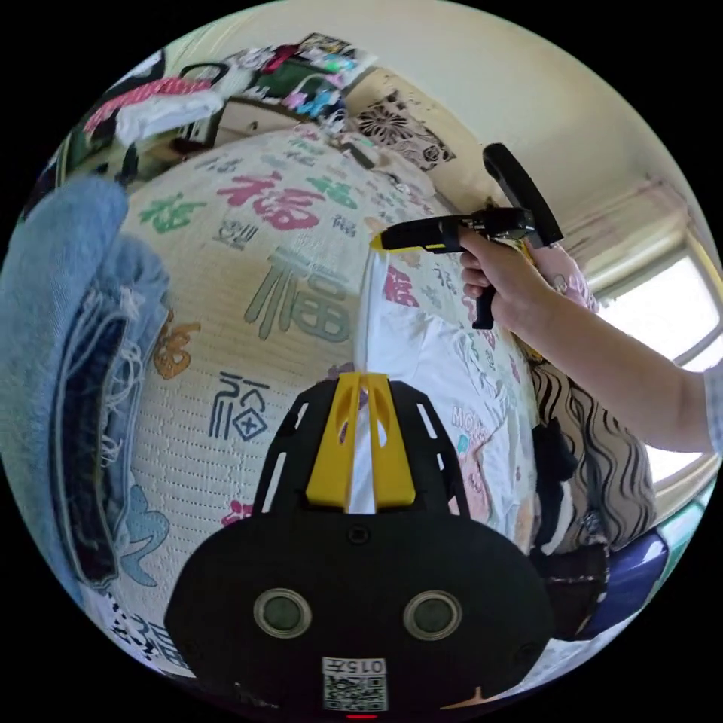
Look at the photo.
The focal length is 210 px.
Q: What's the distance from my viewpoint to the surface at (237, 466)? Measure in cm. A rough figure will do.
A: I'd say 17 centimetres.
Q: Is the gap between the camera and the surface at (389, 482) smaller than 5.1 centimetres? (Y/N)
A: N
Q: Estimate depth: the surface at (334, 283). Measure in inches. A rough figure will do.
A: Somewhere near 12 inches.
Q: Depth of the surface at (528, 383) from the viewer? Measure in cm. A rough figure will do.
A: It's roughly 87 centimetres from the lens.
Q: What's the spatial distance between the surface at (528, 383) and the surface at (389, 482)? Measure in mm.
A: Straight line: 1143 millimetres.
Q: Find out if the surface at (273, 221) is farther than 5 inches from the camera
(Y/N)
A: Y
